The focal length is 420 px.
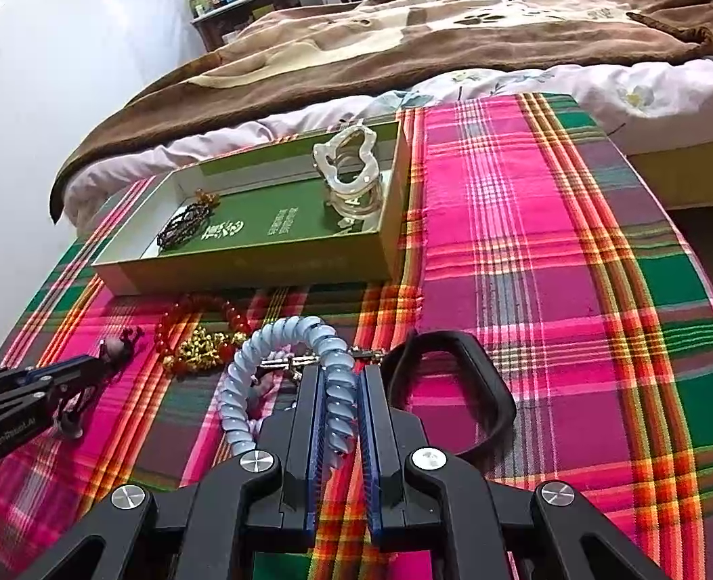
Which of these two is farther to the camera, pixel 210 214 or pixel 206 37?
pixel 206 37

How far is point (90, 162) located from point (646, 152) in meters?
1.039

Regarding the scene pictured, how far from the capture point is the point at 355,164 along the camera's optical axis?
1.083ft

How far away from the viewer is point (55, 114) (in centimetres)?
123.3

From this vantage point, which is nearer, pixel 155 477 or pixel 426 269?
pixel 155 477

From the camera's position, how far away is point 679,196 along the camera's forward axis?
0.539m

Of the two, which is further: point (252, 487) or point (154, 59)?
point (154, 59)

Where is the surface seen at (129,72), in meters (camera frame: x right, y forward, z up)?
(-1.103, 1.616, 1.062)

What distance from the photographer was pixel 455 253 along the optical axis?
0.242 m

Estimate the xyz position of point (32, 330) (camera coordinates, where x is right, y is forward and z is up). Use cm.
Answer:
(-31.9, 32.0, -4.4)

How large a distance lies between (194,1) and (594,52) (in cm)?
247.8

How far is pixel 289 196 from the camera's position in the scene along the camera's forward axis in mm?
342

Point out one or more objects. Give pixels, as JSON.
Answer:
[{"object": "pale blue spiral hair tie", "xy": [286, 355]}, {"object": "black band", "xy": [448, 396]}]

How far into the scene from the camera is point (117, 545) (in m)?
0.052

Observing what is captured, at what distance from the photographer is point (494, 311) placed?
0.671ft

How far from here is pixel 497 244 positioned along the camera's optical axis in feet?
0.777

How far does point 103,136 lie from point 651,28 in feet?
4.181

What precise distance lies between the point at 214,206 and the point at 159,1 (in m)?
2.309
